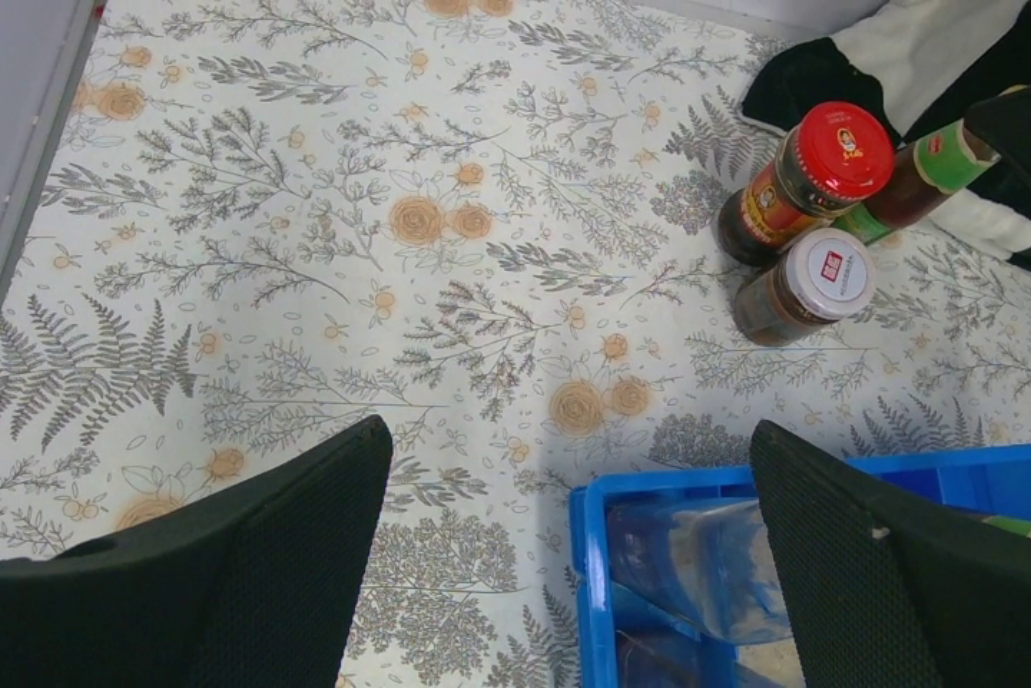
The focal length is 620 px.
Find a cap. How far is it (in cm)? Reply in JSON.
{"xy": [829, 264], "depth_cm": 40.6}
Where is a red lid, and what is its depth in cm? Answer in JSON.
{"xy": [845, 154], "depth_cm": 37.9}
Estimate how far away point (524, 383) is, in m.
0.444
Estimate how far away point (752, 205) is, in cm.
44.9
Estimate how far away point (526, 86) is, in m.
0.503
